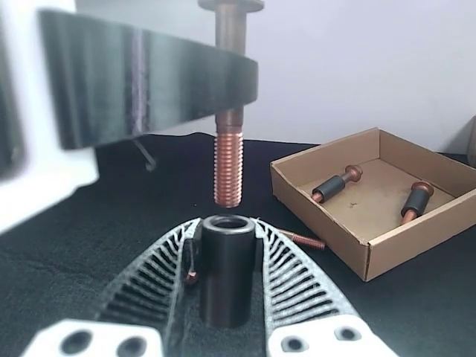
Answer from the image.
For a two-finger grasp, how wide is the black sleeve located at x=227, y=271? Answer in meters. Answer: approx. 0.019 m
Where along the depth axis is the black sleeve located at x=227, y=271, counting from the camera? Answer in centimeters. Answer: approx. 11.9 cm
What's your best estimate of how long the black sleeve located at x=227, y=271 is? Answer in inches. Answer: approx. 1.6 in
